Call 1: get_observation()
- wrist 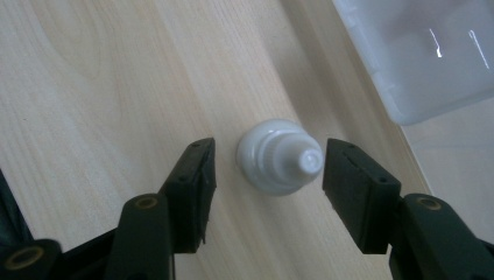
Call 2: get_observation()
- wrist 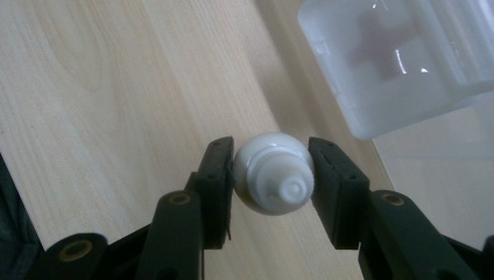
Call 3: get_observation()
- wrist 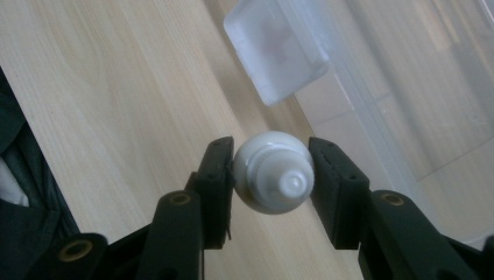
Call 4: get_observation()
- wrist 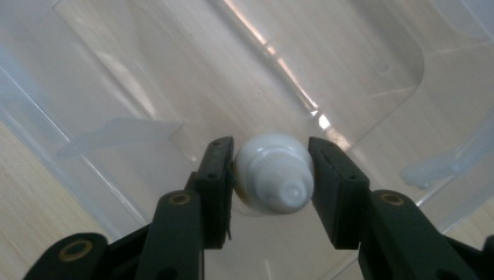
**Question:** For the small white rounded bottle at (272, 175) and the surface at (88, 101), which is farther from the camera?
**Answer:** surface at (88, 101)

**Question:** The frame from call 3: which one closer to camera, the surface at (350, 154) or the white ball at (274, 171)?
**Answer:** white ball at (274, 171)

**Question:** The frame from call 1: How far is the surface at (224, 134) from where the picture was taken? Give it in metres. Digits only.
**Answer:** 0.145

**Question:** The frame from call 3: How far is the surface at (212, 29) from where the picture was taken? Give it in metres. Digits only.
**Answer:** 0.226

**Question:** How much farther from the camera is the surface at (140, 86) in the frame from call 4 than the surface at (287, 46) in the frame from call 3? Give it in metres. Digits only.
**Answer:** 0.024

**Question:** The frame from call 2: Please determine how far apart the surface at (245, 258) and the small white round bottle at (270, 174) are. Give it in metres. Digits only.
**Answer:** 0.106

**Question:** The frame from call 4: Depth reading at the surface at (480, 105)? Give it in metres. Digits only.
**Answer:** 0.179

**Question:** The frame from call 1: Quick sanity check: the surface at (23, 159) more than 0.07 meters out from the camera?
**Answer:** yes

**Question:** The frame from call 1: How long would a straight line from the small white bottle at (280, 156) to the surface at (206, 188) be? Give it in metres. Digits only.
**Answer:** 0.037

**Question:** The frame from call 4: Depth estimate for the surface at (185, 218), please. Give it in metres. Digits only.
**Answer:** 0.062

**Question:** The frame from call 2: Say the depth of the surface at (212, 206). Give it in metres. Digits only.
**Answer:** 0.074

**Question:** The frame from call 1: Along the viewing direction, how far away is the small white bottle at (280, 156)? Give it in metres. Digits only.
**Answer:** 0.110

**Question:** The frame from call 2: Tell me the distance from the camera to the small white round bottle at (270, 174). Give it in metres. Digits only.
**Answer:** 0.077

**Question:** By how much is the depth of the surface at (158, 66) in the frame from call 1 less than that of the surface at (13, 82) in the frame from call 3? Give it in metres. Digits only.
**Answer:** 0.067

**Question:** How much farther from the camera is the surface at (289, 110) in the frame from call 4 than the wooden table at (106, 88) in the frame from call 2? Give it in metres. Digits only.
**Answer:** 0.026

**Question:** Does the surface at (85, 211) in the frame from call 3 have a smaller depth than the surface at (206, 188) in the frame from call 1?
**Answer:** no

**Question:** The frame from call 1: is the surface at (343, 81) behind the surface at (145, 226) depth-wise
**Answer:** yes

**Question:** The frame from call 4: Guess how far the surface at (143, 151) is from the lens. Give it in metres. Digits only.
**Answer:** 0.184

